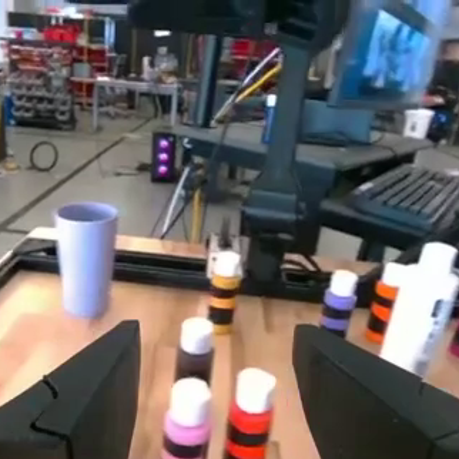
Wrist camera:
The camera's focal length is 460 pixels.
Does a push to the right in the image carry the lavender cup away from or toward the red-labelled bottle located at (247, 431)?
Answer:
toward
Suppose a laser rangefinder on the camera measures both. Which reflection returns later, the lavender cup or the pink-labelled bottle located at (186, 444)?
Answer:
the lavender cup
To drag the lavender cup toward the middle of the image, which side of it do you hold, left or right?
Answer:
right
Of the lavender cup and the pink-labelled bottle located at (186, 444), is the pink-labelled bottle located at (186, 444) the one that isn't nearer the camera?
Answer:
no
If this image loads line by line from the top down, which of the pink-labelled bottle located at (186, 444) or the lavender cup appears on screen first?
Answer:
the lavender cup
